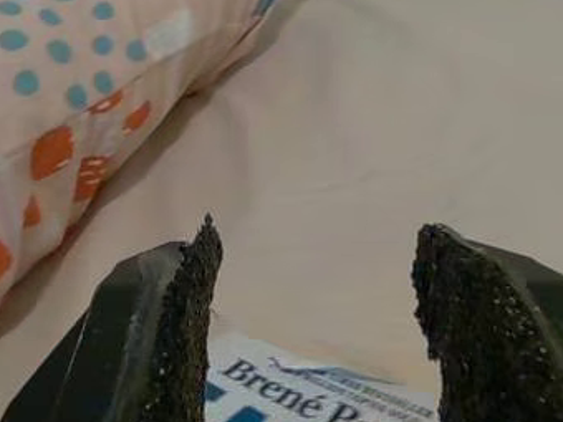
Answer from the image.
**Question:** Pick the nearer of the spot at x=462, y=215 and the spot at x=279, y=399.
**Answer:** the spot at x=279, y=399

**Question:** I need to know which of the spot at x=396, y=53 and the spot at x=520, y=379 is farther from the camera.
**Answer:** the spot at x=396, y=53

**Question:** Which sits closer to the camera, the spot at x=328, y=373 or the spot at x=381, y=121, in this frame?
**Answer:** the spot at x=328, y=373

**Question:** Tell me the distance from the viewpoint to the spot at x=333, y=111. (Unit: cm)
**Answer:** 46.4cm

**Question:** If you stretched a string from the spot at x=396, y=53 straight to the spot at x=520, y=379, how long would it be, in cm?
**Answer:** 46.5cm

